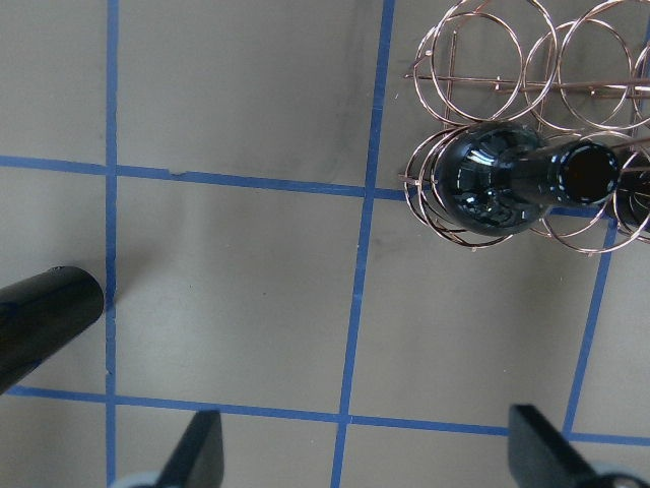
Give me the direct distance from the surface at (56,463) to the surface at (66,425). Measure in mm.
49 mm.
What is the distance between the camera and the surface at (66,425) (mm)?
499 mm.
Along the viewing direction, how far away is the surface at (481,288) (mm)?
466 mm.
